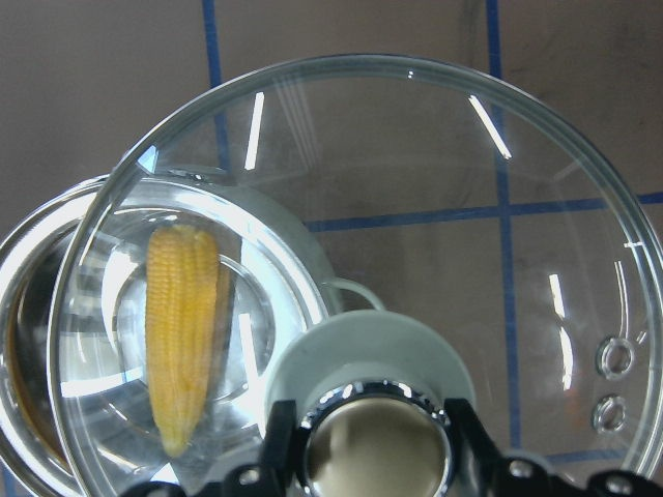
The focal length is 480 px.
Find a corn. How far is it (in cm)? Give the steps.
Pixel: (182, 259)
Edges: (177, 456), (184, 225)
Apparent size = sqrt((184 - 177)^2 + (456 - 225)^2) = 231 px
True size ≈ 14.0 cm
Distance from the camera = focal length * true size / apparent size = 480 * 14.0 / 231 = 29.1 cm
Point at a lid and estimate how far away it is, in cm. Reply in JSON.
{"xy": [448, 194], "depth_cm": 42.2}
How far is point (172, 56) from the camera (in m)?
0.412
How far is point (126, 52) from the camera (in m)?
0.412
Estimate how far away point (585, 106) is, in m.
0.413
